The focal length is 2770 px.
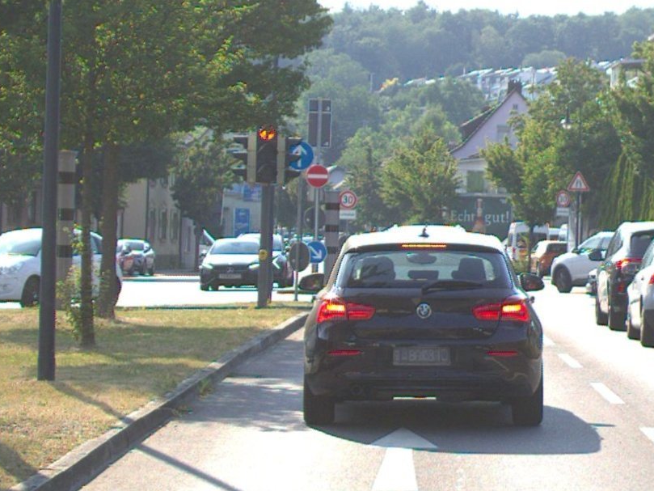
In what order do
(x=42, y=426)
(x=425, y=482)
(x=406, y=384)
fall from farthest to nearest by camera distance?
1. (x=406, y=384)
2. (x=42, y=426)
3. (x=425, y=482)

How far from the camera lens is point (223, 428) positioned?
20.2 meters

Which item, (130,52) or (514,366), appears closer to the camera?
(514,366)

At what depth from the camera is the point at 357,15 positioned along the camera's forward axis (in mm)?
39270

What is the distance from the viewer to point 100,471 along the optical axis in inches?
613

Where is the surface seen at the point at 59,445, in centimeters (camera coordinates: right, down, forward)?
(-161, 119, 1673)

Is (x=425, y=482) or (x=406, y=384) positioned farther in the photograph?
(x=406, y=384)

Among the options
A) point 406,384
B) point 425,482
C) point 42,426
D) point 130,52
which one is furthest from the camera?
point 130,52

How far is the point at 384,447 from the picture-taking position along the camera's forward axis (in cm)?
1908

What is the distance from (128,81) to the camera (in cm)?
3041

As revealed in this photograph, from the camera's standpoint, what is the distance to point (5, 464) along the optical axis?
15.3 meters

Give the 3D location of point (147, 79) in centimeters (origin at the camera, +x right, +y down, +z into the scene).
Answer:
(-183, -168, 2842)

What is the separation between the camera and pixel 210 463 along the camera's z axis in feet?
56.6

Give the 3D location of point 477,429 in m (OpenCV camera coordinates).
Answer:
(1.08, 1.32, 19.91)

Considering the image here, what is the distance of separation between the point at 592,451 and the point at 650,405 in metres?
4.67

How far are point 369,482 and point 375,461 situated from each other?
147 centimetres

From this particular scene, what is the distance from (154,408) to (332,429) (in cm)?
131

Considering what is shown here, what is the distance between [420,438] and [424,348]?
0.67m

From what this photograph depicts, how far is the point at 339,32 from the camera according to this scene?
39088 mm

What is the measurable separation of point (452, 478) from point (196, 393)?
627 cm

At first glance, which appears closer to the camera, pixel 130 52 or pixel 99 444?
pixel 99 444

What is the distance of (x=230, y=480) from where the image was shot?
16.1 m

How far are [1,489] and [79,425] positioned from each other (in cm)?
371
